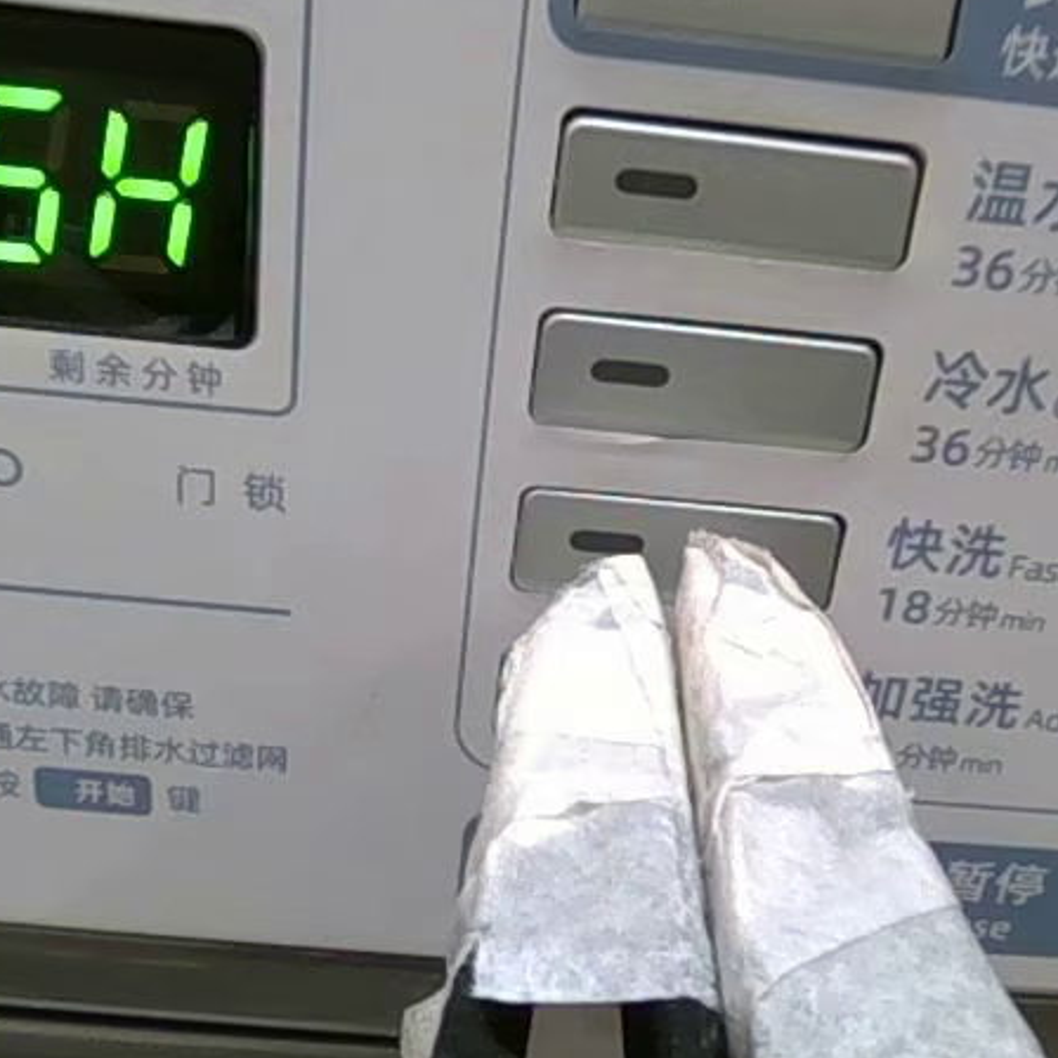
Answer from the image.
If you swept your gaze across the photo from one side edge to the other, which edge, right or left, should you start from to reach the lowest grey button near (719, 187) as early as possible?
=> Right.
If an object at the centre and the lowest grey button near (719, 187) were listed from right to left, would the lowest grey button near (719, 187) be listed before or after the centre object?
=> Before.
